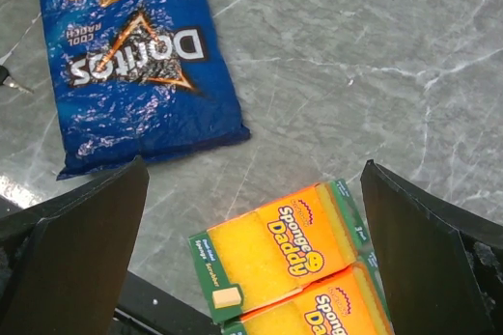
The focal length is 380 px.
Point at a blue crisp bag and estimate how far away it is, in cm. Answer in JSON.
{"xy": [144, 87], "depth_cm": 36.6}
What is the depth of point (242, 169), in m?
0.39
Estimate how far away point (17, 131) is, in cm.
38.4
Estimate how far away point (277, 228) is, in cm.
31.3
